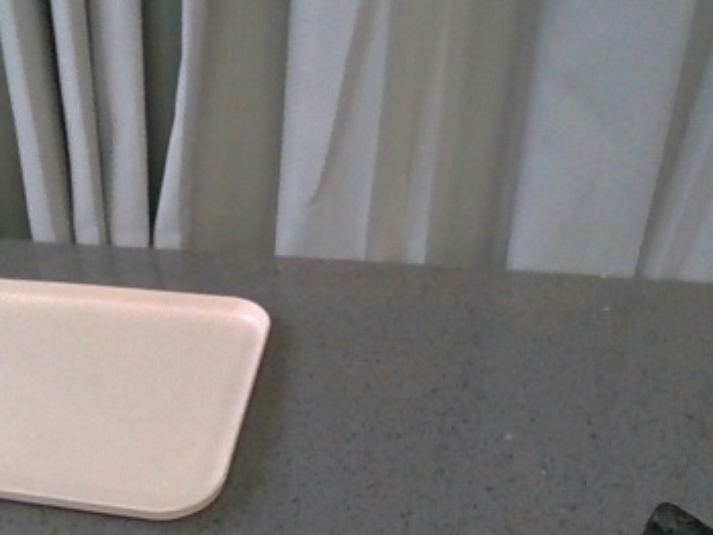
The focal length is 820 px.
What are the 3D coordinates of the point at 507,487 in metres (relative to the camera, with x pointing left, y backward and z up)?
(-0.084, -0.462, -0.124)

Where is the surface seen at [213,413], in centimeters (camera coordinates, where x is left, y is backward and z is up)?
(9.0, -50.3, -9.2)

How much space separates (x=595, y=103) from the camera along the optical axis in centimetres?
60.4

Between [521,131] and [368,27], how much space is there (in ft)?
0.48

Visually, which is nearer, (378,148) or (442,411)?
(442,411)

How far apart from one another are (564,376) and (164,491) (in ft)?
0.93

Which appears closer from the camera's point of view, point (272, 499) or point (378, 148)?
point (272, 499)

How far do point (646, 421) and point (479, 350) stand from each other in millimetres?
120

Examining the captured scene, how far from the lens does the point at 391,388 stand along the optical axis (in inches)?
21.35

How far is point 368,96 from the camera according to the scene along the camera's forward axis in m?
0.60

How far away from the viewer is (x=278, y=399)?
52.5cm

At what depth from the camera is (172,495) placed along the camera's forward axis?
1.425ft

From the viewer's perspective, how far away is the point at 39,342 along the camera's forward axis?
0.56 metres

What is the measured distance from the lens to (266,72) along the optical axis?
0.65 meters

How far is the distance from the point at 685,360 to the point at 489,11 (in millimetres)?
277

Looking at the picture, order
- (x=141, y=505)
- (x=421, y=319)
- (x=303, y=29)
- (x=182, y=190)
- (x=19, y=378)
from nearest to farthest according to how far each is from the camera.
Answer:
(x=141, y=505)
(x=19, y=378)
(x=303, y=29)
(x=421, y=319)
(x=182, y=190)

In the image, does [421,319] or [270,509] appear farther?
[421,319]

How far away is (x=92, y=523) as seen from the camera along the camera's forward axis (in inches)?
16.20

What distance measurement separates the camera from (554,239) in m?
0.67

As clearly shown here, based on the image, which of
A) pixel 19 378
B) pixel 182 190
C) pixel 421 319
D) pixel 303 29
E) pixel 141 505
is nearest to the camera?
pixel 141 505

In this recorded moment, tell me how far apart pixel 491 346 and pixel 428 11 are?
23.5cm

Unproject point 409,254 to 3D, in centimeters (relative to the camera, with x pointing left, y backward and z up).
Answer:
(-4.2, -69.2, 1.0)

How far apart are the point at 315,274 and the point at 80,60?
0.822ft
